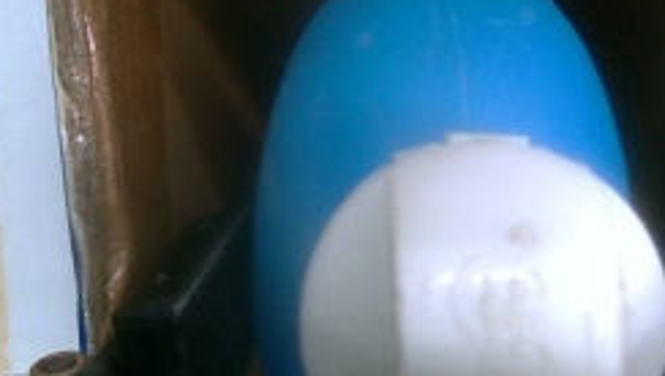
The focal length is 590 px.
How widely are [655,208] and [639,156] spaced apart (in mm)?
17

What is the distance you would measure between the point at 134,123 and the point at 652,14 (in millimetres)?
95

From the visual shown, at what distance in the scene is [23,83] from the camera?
262mm

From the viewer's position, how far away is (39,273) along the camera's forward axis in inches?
10.40

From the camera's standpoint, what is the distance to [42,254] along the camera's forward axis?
264mm

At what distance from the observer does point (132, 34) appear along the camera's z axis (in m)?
0.10

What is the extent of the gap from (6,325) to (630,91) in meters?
0.27

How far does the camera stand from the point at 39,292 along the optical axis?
0.26m

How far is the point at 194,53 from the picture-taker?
0.412 feet

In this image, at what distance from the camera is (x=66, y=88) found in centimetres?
8.4

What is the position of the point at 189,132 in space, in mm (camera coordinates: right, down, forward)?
(-26, -10, 113)

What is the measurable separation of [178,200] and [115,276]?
2.2 centimetres

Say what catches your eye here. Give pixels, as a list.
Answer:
- white cap (483, 352)

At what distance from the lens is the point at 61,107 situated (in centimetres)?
8.5

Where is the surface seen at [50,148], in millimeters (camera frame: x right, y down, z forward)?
(-120, -16, 261)
